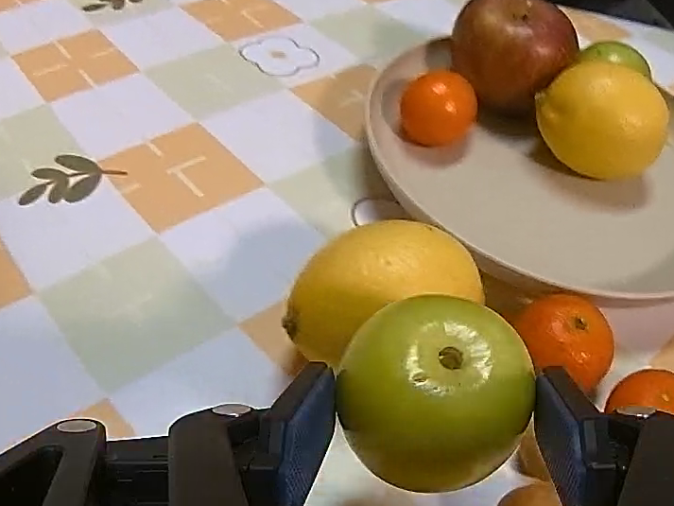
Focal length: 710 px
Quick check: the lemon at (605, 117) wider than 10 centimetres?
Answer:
nope
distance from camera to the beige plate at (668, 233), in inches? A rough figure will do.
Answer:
13 inches
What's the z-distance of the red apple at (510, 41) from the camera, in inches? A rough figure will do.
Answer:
13 inches
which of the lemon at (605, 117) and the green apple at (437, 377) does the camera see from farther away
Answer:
the lemon
